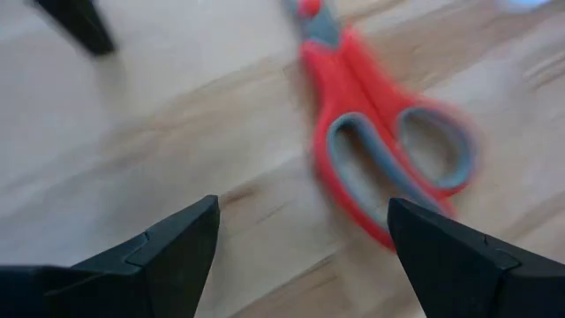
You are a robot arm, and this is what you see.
Along where the gripper points, the separation between its tips and the red-handled scissors near 367,106 is 1.0 inches.
To face the red-handled scissors near 367,106 head-on, the hand should translate 1.0 inches to the right and 1.4 inches up.
